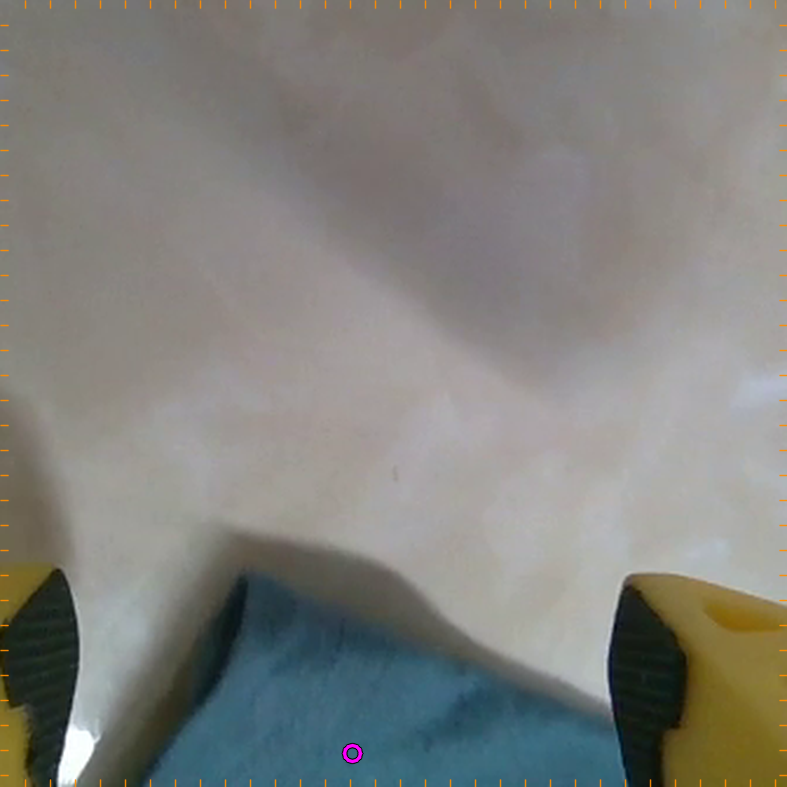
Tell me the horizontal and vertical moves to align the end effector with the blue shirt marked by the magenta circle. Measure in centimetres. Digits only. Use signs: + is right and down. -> +0.1, +3.0
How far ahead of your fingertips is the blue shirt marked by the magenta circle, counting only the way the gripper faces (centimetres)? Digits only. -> 0.7
